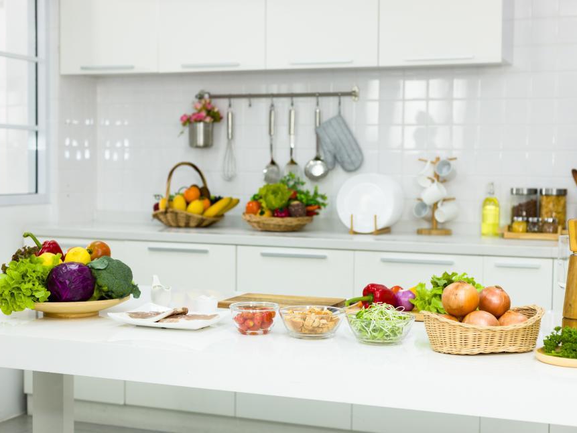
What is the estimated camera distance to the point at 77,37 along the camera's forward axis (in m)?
4.26

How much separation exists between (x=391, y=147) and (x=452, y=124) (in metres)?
0.36

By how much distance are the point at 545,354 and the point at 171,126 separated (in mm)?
3367

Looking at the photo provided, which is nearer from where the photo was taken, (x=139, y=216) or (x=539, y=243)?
(x=539, y=243)

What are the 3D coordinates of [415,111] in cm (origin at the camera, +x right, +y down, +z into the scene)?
(70, -58, 405)

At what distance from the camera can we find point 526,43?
12.6 ft

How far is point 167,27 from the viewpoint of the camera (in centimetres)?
410

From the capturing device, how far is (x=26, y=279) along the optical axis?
6.07ft

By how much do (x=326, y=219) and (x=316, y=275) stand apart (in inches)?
29.4

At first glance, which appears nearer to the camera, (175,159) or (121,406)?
(121,406)

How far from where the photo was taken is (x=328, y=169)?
13.8 feet

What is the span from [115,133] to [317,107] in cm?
132

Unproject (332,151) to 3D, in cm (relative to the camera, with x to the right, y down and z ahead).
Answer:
(25, -37, 418)

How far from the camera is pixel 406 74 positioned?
4054 millimetres

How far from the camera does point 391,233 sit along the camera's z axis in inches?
158

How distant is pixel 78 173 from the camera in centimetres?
452

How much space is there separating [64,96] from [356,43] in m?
1.75

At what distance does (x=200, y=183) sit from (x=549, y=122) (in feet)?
6.69

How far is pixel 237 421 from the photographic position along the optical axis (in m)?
3.59

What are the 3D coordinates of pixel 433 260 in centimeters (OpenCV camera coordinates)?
(66, 20, 334)

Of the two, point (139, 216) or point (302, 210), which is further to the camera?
point (139, 216)
